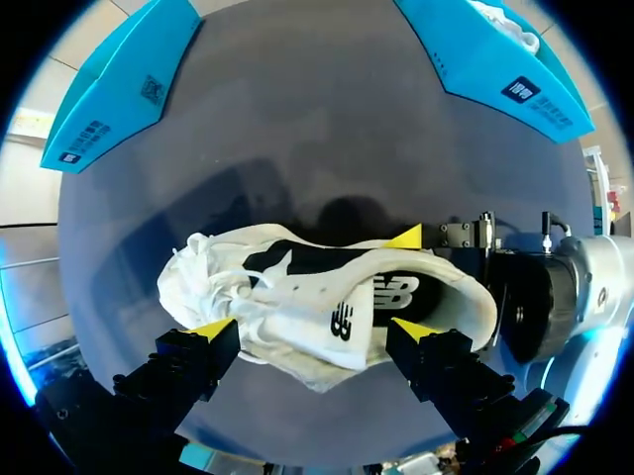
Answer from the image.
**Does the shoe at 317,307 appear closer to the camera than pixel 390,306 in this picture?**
Yes

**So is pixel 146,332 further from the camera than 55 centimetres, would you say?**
No

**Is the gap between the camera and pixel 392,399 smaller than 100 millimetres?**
No

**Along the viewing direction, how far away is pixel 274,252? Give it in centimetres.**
15.6 centimetres

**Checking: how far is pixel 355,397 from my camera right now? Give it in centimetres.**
21.4 centimetres

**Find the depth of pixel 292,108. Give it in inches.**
7.9 inches

